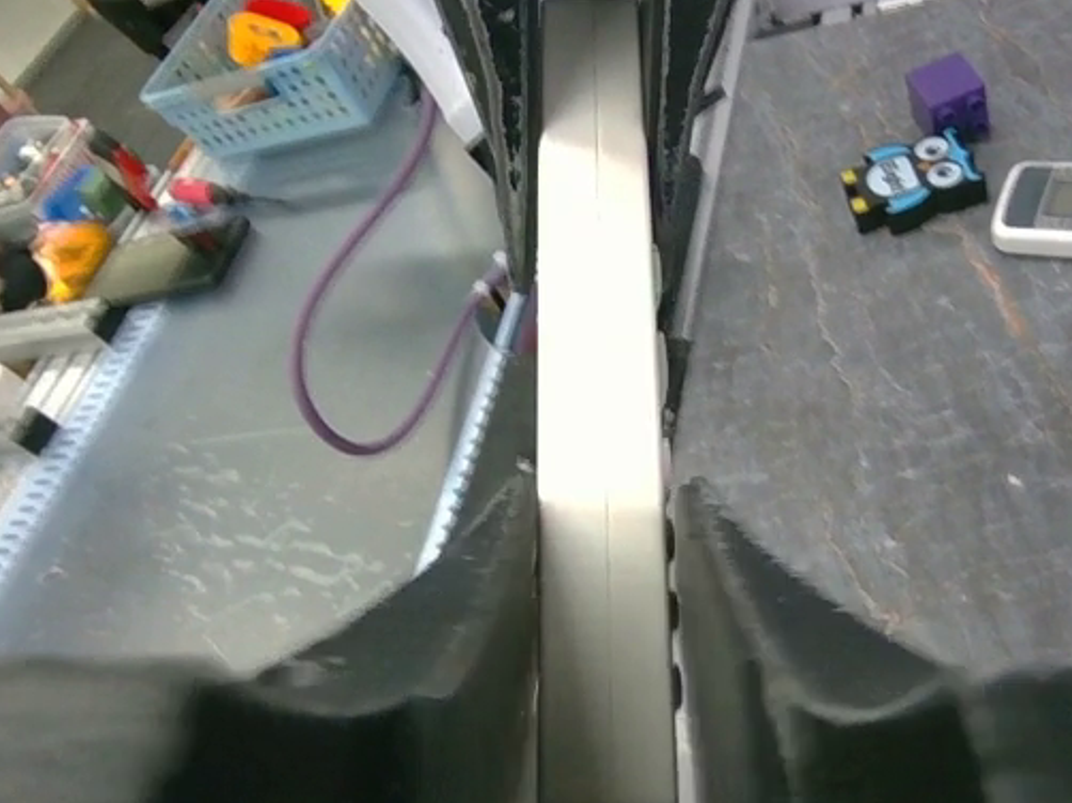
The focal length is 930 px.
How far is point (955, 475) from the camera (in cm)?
40.4
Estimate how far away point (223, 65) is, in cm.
85.8
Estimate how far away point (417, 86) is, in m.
0.802
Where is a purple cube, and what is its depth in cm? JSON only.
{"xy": [947, 88], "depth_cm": 50.8}
